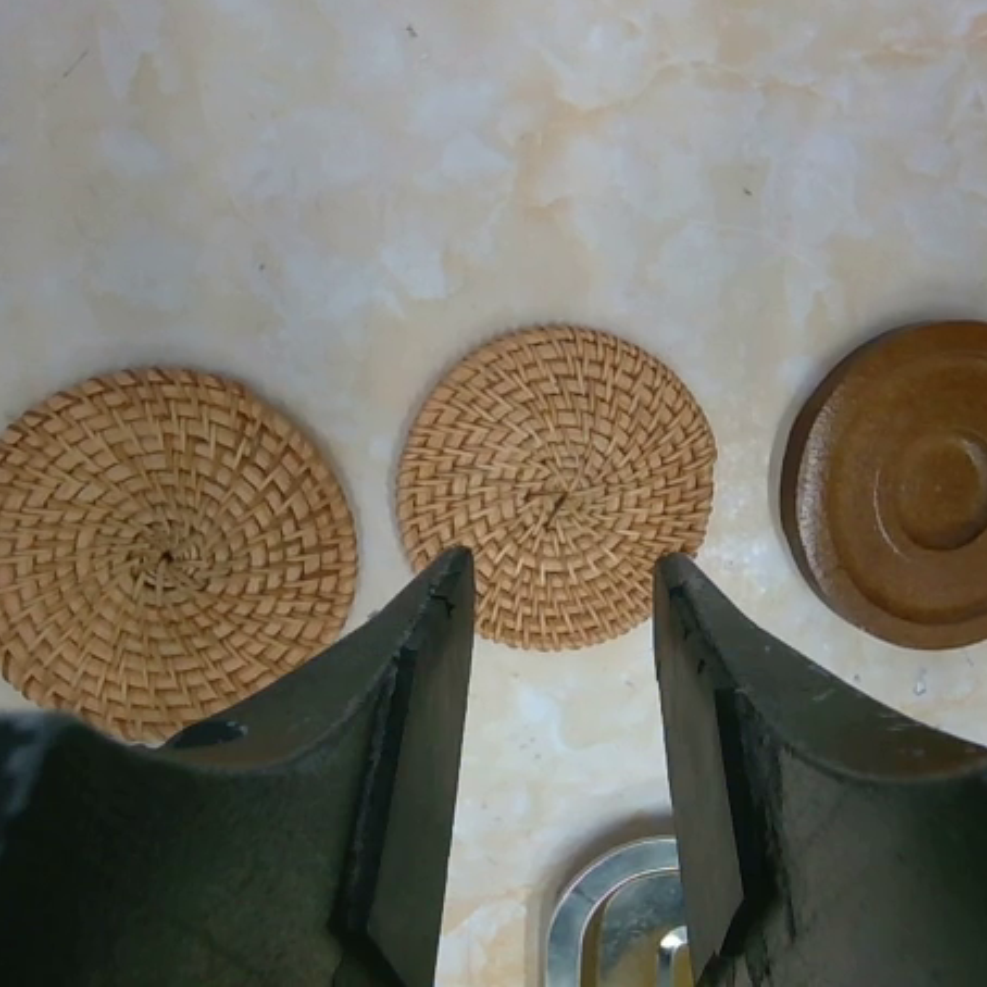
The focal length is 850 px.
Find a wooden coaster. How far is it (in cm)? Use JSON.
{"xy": [942, 459], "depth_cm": 27.9}
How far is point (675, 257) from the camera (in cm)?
26.0
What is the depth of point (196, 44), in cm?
22.8
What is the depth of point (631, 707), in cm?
27.8
